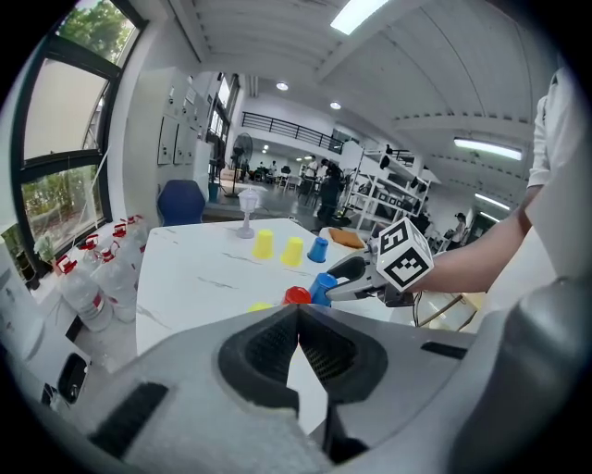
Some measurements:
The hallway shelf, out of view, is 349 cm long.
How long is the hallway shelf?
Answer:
The hallway shelf is 349 cm long.
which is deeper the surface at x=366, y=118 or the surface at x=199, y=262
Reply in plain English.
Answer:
Checking the surface at x=366, y=118 against the surface at x=199, y=262, the farther from the camera turns out to be the surface at x=366, y=118.
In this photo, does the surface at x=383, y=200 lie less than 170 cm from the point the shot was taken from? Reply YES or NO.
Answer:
NO
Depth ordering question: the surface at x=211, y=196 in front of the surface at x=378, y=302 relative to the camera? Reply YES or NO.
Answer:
NO
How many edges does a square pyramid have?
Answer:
Eight edges
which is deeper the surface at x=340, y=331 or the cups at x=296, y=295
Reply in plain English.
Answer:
Measured from the camera, the farther of the surface at x=340, y=331 and the cups at x=296, y=295 is the cups at x=296, y=295.
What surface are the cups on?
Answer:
A white marble-look table
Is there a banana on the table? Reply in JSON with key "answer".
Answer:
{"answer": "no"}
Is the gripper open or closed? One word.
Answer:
Open
